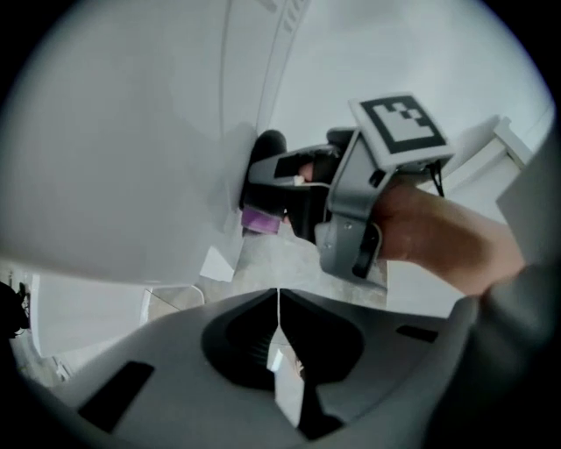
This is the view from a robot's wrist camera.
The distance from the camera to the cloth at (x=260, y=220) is 15.7 cm.
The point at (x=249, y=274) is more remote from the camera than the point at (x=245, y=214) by 31.4 cm.
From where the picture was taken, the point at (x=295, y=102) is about 27.7 cm away.
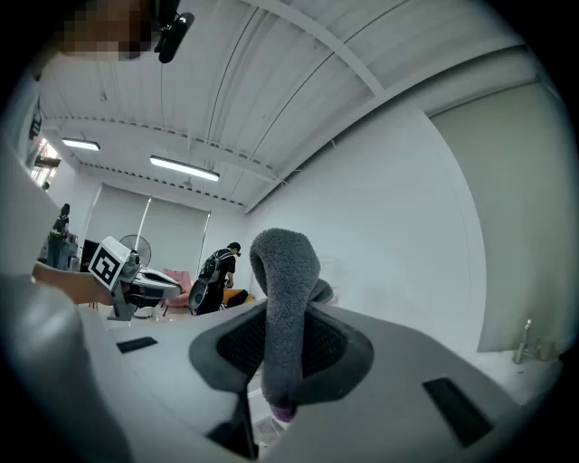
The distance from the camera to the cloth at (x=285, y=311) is 7.9 cm.
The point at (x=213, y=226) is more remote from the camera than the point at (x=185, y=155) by 160.8 cm.
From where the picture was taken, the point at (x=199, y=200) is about 295.0 cm away.
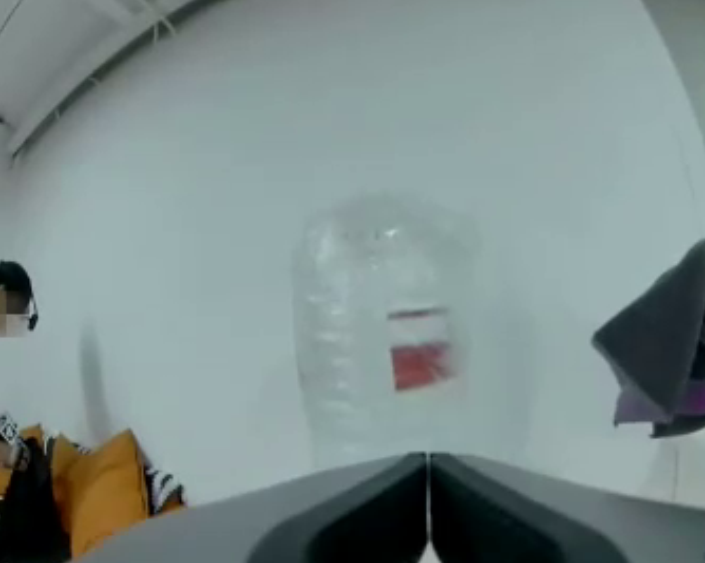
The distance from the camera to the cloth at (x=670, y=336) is 14.9 cm.
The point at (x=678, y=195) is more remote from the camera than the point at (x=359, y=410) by 15.9 cm.
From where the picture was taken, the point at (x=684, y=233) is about 54.2 cm away.
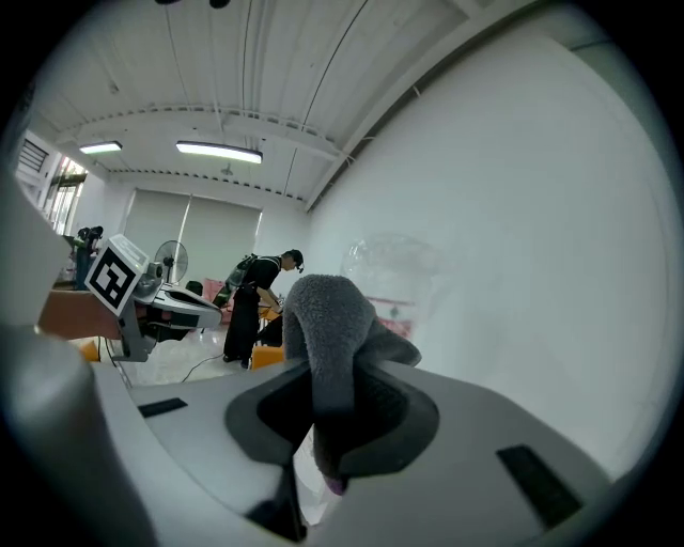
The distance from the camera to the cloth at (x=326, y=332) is 8.3 cm.
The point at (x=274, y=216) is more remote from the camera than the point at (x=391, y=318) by 259.2 cm.
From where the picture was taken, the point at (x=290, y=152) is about 181.1 cm away.
